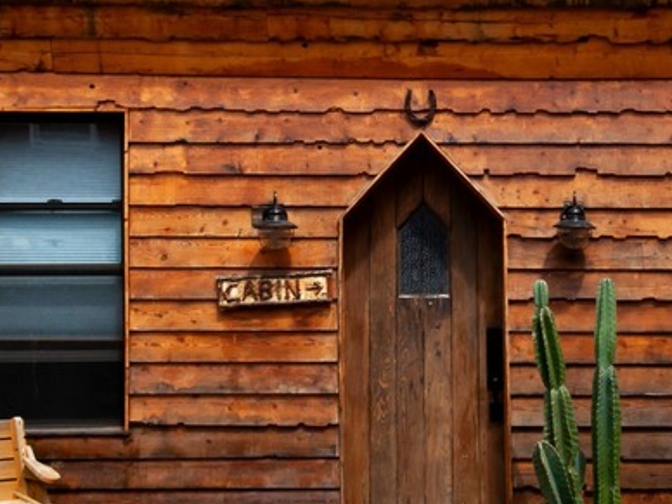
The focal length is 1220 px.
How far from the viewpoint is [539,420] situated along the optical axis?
251 inches

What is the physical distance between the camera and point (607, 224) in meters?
6.41

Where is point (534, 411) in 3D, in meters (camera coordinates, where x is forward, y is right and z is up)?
(6.37, 1.03, -0.83)

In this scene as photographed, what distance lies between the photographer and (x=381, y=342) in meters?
6.73

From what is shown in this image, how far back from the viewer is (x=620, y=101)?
21.1ft

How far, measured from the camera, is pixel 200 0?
6348mm

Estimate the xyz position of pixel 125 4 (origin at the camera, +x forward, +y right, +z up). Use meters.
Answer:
(6.37, -1.09, 1.28)

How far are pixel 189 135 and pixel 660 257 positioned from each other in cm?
256

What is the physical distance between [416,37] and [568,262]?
143 centimetres

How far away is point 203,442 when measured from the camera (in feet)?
21.0

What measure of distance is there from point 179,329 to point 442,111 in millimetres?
1792

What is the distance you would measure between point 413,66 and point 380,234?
3.11 feet

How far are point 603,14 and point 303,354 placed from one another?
2375 mm

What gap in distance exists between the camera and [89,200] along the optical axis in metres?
6.60

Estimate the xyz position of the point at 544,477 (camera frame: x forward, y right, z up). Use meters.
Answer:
(5.76, 0.98, -1.06)

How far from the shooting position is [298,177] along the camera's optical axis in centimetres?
645

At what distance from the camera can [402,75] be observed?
646 cm

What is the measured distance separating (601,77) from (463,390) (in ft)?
6.07
